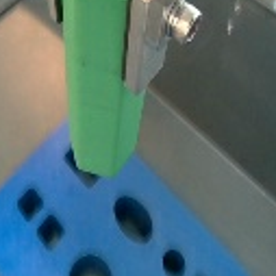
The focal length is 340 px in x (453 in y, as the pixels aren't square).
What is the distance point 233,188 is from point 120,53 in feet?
1.157

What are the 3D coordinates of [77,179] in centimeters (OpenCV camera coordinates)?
(-6.8, 3.4, 37.3)

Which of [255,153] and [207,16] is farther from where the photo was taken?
[255,153]

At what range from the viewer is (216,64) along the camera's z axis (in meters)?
0.408

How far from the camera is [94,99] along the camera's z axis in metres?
0.148

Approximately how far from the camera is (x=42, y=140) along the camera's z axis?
1.462 feet

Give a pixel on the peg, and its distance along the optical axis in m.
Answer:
[103,68], 0.135 m

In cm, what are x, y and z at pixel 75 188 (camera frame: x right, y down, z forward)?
(-6.9, 4.1, 36.9)

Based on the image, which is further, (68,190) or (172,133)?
(172,133)

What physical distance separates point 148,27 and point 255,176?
1.232 ft

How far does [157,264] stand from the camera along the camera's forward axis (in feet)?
1.141

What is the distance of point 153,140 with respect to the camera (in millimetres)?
467

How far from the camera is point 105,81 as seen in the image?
0.458 ft

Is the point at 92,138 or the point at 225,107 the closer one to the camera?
the point at 92,138

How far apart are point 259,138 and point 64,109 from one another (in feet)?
0.821

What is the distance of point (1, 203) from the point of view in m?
0.351

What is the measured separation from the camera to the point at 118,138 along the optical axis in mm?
166

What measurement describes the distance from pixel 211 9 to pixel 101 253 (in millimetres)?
225
